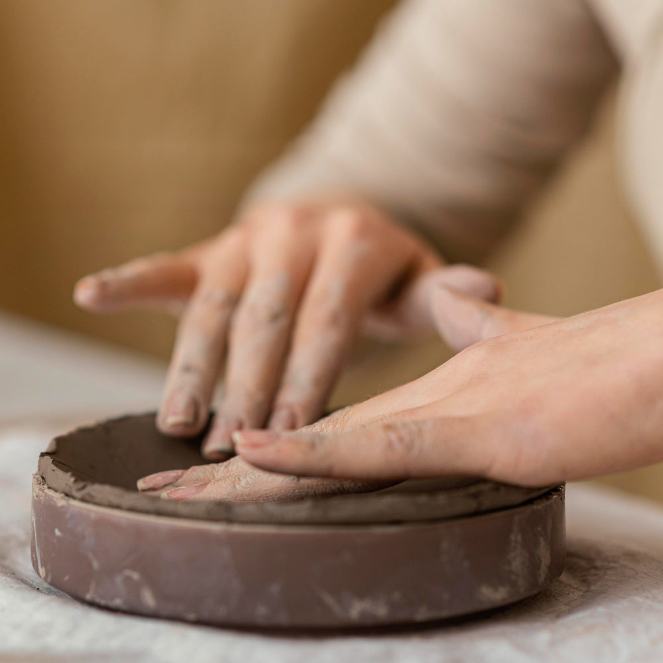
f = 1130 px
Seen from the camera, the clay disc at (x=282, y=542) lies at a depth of 34.3 centimeters.
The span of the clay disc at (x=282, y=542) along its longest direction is 16.5 centimeters.
